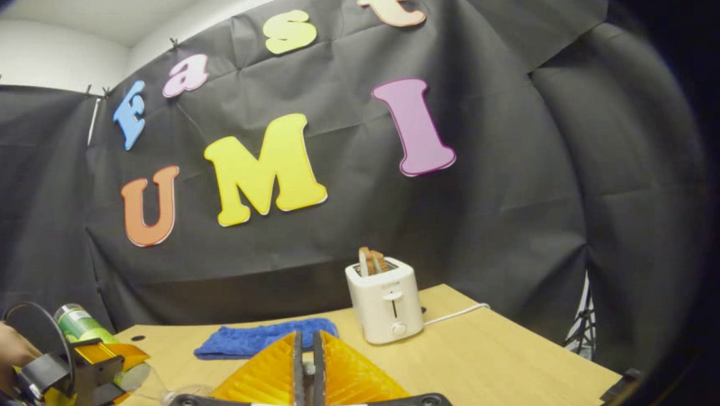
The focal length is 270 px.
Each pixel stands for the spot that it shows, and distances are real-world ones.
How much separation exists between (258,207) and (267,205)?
2.8 cm

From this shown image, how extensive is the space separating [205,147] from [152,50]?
1670 mm

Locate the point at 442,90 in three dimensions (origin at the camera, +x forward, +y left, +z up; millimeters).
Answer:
(675, -245, 355)

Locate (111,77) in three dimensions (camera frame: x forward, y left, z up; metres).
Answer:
(1.088, 1.703, 1.101)

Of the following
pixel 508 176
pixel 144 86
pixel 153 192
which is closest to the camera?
pixel 508 176

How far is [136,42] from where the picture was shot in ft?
4.725

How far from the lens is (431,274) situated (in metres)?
0.679

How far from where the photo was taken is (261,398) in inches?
2.62

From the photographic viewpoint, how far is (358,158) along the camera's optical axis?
0.689 meters

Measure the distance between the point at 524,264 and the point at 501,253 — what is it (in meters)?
0.083

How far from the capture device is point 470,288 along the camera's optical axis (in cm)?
64.8

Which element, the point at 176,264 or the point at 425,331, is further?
the point at 176,264

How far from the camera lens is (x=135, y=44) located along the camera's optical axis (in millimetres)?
1432

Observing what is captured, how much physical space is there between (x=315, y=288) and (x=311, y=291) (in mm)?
15

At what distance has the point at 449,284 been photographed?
2.210 ft

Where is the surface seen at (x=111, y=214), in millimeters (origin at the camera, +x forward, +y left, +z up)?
(699, 942, -38)

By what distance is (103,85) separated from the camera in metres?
0.972

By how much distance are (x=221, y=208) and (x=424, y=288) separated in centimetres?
63.1

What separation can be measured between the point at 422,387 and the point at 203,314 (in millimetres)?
689

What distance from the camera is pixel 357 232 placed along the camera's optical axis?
671 mm

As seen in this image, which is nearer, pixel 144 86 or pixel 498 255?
pixel 498 255

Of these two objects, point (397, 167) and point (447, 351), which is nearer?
point (447, 351)

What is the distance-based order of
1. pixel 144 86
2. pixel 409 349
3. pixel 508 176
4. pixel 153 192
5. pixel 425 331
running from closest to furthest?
pixel 409 349, pixel 425 331, pixel 508 176, pixel 153 192, pixel 144 86
